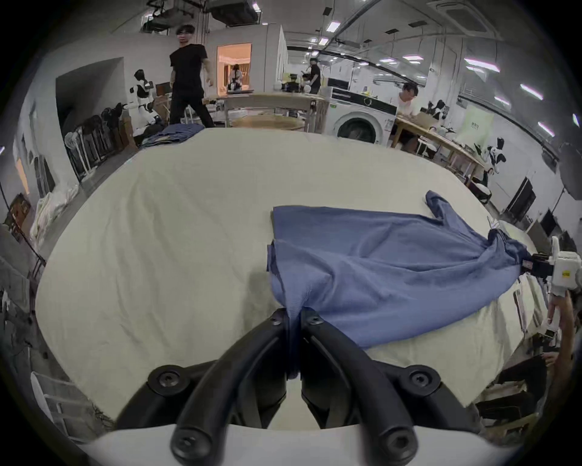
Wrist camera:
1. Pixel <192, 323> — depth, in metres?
The camera is separated from pixel <192, 323> by 0.185 m.
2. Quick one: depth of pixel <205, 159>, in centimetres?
From the viewpoint of this photo, pixel <205, 159> is 48.7 cm away.
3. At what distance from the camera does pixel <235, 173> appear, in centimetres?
Pixel <235, 173> lies at roughly 43.3 cm from the camera.
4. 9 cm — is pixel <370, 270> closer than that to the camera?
Nope.
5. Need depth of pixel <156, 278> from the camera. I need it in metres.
Pixel <156, 278> appears at a camera distance of 0.215 m.
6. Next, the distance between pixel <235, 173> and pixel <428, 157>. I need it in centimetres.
Measured in 3D, the distance from pixel <235, 173> to pixel <428, 157> is 468.3 cm.
